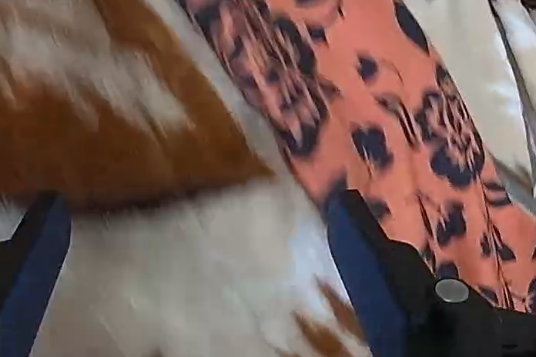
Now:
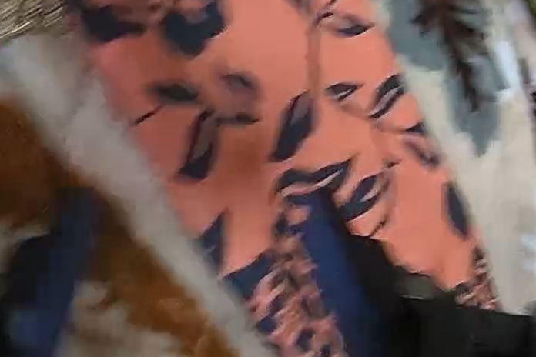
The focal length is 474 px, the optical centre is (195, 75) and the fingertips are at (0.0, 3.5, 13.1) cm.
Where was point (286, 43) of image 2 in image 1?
out of view
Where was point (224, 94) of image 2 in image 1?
out of view
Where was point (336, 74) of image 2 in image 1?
out of view
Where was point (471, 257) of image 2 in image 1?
[435, 73]
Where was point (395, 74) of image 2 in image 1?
out of view
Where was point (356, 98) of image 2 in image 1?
out of view
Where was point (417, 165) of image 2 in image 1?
out of view
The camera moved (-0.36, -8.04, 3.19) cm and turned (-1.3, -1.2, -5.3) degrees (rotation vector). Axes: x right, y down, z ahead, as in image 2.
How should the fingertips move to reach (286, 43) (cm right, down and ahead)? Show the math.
Match in image 1: out of view, so can't triangulate
Estimated depth ≈ 15.6 cm
Right of the camera = (x − centre x) × depth / focal length = (286 − 195) × 15.6 / 474 = 3.0 cm
Down from the camera = (y − centre y) × depth / focal length = (43 − 75) × 15.6 / 474 = -1.1 cm
From the fingertips = (right, down, depth) − fingertips = (3.0, -1.1, 15.6) − (0.0, 3.5, 13.1) = (3.0, -4.6, 2.5) cm
Between the fingers? no
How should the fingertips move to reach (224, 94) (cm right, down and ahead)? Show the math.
Match in image 1: out of view, so can't triangulate
Estimated depth ≈ 13.9 cm
Right of the camera = (x − centre x) × depth / focal length = (224 − 195) × 13.9 / 474 = 0.9 cm
Down from the camera = (y − centre y) × depth / focal length = (94 − 75) × 13.9 / 474 = 0.6 cm
From the fingertips = (right, down, depth) − fingertips = (0.9, 0.6, 13.9) − (0.0, 3.5, 13.1) = (0.9, -2.9, 0.8) cm
Between the fingers? no
